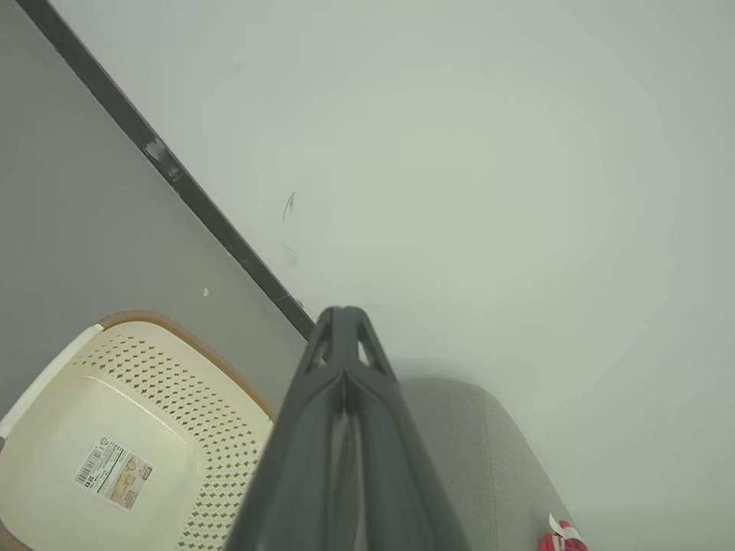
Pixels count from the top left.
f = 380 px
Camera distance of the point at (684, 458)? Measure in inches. 32.9in.
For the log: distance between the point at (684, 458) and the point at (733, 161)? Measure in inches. 28.2in.
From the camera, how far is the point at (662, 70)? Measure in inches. 16.7in.
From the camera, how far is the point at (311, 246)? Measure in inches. 26.6in.
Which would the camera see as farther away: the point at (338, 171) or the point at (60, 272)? The point at (338, 171).
